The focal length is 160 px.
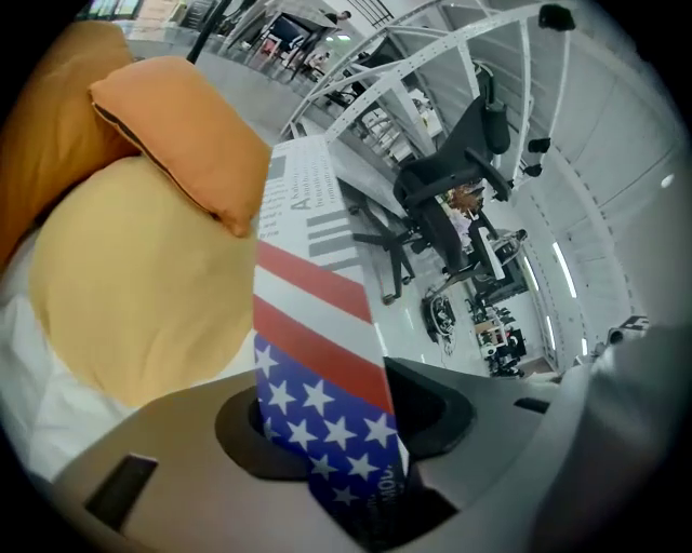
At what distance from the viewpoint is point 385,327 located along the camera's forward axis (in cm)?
81.8

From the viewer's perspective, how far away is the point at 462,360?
149.9cm

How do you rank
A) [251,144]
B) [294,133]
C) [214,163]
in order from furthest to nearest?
[294,133] > [251,144] > [214,163]

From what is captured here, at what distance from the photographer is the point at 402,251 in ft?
3.431

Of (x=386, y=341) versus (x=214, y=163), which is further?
(x=386, y=341)

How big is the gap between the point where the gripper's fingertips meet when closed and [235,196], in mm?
237

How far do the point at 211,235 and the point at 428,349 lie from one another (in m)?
1.302

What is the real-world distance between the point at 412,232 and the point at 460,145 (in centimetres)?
54.4

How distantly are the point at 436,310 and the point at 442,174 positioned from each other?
1018 millimetres

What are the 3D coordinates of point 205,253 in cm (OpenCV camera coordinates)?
(-18.1, -3.3, 17.5)

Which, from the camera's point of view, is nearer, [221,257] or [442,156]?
[221,257]

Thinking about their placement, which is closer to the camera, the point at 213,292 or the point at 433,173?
the point at 213,292

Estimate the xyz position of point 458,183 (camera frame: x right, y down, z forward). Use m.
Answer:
(0.422, -0.355, 0.482)

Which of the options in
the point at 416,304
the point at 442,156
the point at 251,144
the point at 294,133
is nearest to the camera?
the point at 251,144

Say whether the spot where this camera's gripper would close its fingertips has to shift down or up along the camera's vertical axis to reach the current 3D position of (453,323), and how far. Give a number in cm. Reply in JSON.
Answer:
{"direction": "down", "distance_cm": 35.2}

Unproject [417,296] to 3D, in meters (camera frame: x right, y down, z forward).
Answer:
(0.599, 0.148, 1.271)

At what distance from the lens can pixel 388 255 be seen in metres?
1.175

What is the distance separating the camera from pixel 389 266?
111.9 centimetres

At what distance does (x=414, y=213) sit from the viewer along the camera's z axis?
63.7 centimetres

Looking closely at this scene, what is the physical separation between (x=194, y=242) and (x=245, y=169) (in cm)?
12.4

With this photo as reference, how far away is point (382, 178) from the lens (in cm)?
147.7

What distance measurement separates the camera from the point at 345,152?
1.048 metres

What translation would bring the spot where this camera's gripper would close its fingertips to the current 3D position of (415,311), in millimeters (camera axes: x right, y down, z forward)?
(511, 190, 1019)

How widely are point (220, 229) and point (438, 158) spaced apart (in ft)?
2.890

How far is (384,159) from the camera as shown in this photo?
57.93 inches

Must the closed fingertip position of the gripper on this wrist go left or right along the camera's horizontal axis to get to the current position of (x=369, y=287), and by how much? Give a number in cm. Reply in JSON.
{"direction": "right", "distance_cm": 12.1}

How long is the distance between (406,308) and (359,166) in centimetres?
110.2
